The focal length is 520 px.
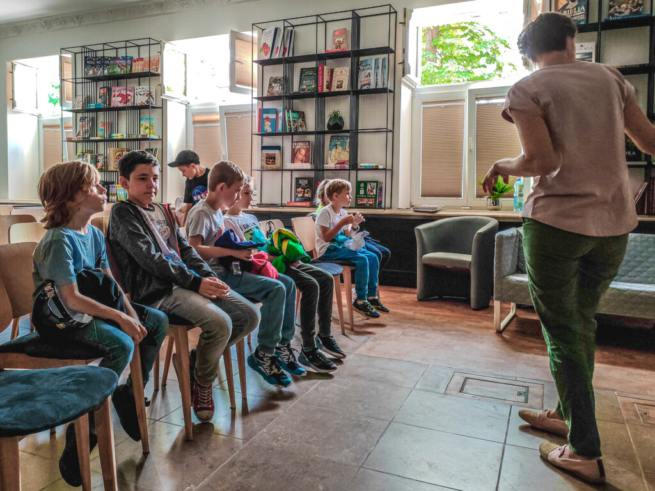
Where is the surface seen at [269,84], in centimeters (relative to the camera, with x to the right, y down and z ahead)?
(-67, -185, 604)

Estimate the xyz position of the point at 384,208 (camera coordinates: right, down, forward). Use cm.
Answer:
(61, -39, 556)

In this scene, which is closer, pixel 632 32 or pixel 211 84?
pixel 632 32

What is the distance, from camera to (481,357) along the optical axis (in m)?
3.01

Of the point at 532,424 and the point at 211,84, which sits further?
the point at 211,84

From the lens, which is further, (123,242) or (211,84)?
(211,84)

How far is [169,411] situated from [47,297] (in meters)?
0.86

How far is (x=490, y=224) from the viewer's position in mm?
4363

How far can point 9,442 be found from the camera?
1085 mm

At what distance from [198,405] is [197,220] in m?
0.80

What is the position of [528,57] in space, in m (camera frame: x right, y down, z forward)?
(0.67, -0.63, 1.76)

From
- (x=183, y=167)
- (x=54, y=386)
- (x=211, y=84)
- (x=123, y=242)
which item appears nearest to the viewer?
(x=54, y=386)

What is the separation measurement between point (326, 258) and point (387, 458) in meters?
1.93

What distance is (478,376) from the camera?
2686 mm

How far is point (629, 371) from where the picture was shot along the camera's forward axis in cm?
283

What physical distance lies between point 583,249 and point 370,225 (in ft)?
12.7

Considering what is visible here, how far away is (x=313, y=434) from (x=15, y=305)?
1.16 metres

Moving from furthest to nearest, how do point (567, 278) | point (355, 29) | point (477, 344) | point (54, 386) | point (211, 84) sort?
point (211, 84) > point (355, 29) > point (477, 344) > point (567, 278) > point (54, 386)

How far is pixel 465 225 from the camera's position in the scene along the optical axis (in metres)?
4.84

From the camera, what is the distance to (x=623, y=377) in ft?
8.93

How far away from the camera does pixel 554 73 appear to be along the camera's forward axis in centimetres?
158

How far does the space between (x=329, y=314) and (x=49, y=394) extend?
189cm

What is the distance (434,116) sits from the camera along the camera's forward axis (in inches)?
225
